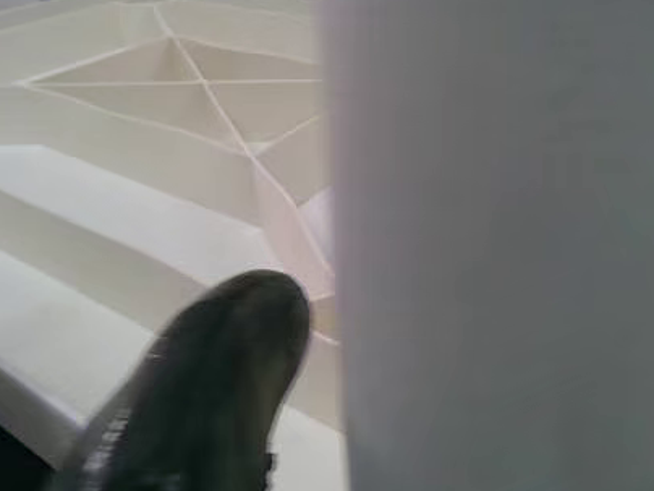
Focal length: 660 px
Input: How far does the camera sit from the leg at (565,217)?
Output: Roughly 0.051 m from the viewpoint.
Input: Between the surface at (399,196) and the surface at (394,485), how far is it?
Output: Roughly 0.031 m in a straight line.
Input: What's nearer the camera in this picture, the surface at (271,368) or the surface at (397,146)?
Output: The surface at (397,146) is nearer.
Input: Depth reading at the surface at (607,430)?
Output: Depth: 0.056 m.
Input: Work out how far the surface at (170,490) is from the leg at (565,217).
Output: Roughly 0.042 m.
